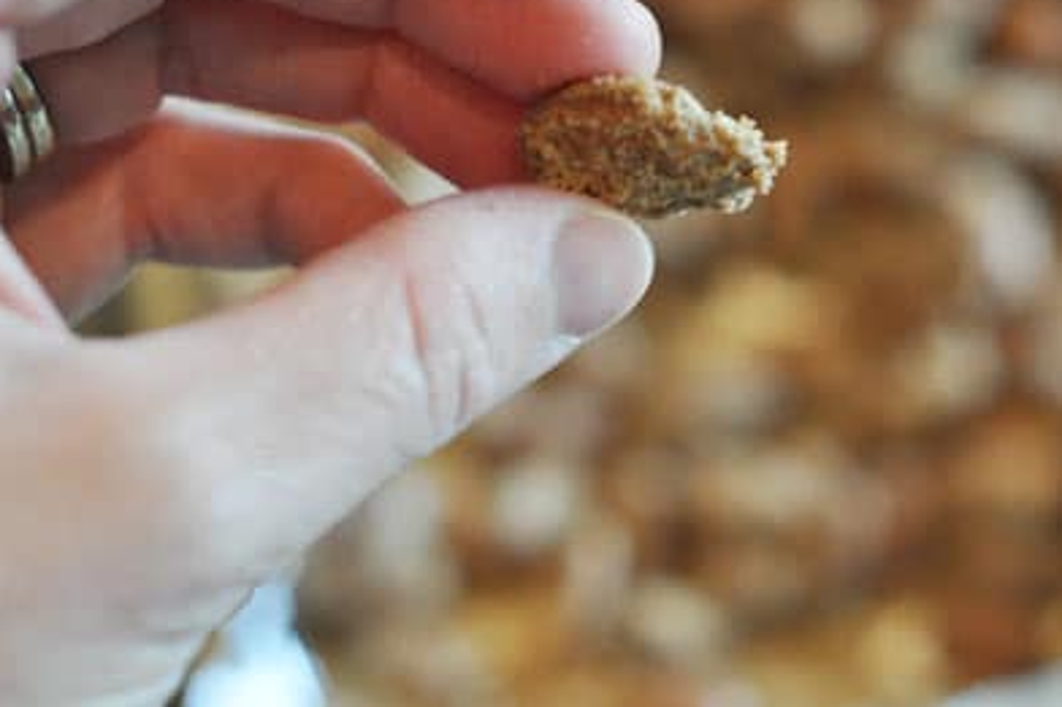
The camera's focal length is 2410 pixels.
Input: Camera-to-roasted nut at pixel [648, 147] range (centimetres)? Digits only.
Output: 29.1
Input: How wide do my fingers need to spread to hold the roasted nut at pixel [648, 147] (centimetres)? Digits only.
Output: 1.6
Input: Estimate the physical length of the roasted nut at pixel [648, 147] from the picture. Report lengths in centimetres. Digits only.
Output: 3.2
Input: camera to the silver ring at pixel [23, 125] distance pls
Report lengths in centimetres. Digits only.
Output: 29.0
